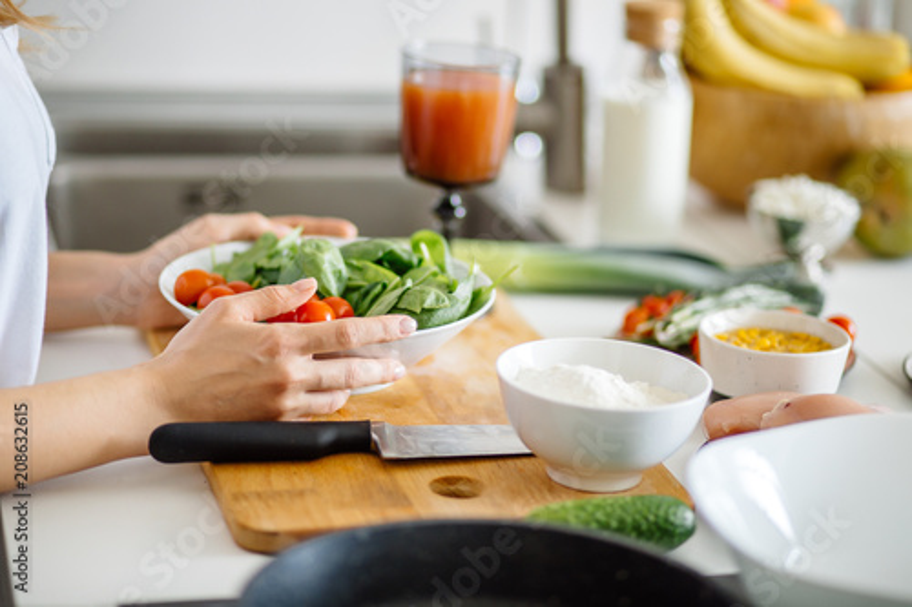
<question>Quick question, how long is the white bowl of salad at (345, 285)?</question>
<answer>~0.24m.</answer>
<question>Ignore everything else; how wide is the glass of orange juice at (456, 117)?</question>
<answer>~0.10m.</answer>
<question>To grasp the leek at (621, 268), what opening width is needed?</question>
<answer>~0.04m.</answer>
<question>Where along the depth axis is the leek at (621, 268), counting from the camera?</question>
<answer>~1.58m.</answer>
<question>Which is at a greater distance from the camera, the glass of orange juice at (456, 117) or the kitchen knife at (325, 442)?</question>
<answer>The glass of orange juice.</answer>
